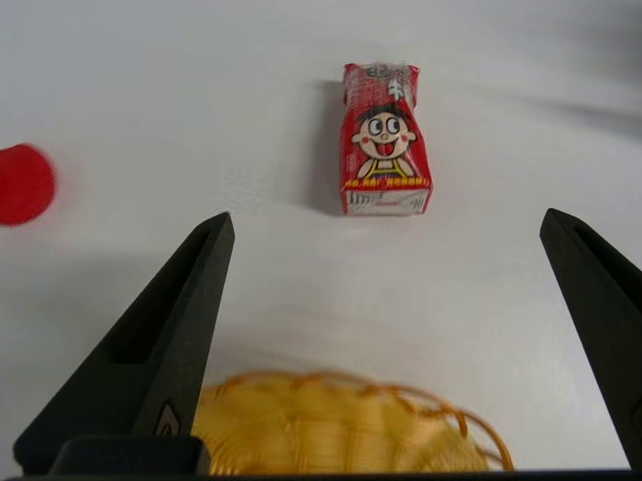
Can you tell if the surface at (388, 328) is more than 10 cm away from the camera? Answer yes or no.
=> Yes.
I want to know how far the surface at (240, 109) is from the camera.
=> 29.0 cm.
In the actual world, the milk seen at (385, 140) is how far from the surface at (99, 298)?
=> 19.4 cm.
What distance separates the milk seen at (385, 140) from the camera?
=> 22.8 cm.
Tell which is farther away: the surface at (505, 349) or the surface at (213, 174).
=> The surface at (213, 174).
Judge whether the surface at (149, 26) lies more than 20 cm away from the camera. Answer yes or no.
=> Yes.
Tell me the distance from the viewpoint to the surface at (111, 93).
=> 30.2 cm.
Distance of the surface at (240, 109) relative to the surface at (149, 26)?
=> 9.3 cm.
